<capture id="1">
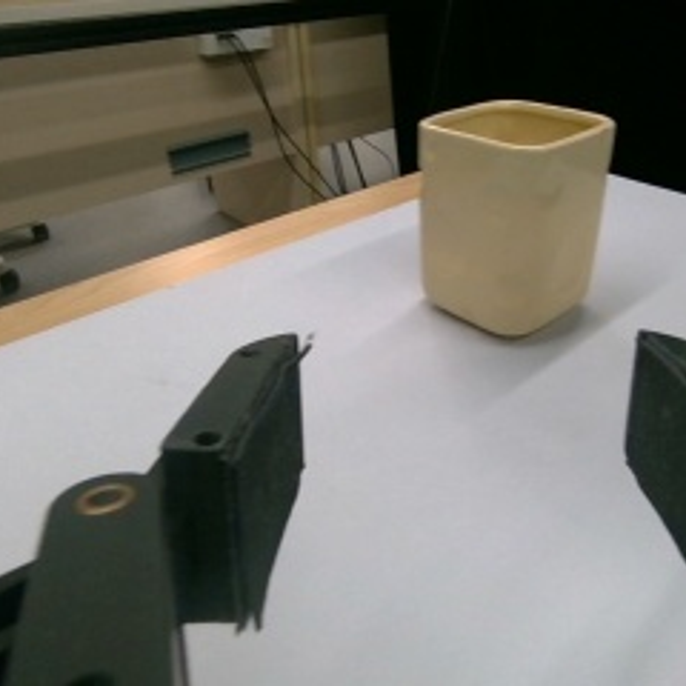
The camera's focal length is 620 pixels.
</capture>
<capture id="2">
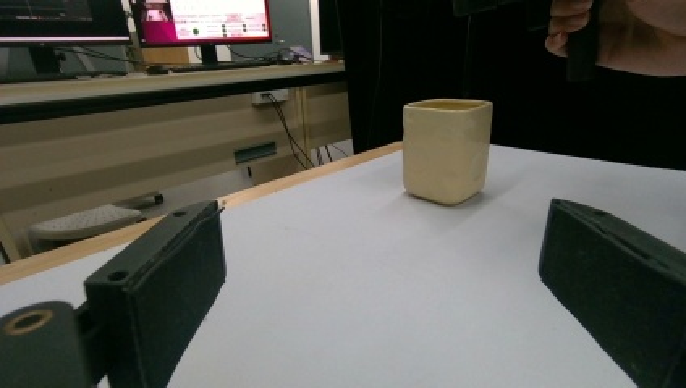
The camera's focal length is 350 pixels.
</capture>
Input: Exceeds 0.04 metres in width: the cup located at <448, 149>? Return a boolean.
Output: true
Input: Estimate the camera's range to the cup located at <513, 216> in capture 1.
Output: approx. 0.302 metres
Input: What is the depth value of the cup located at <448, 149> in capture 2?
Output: approx. 0.375 metres
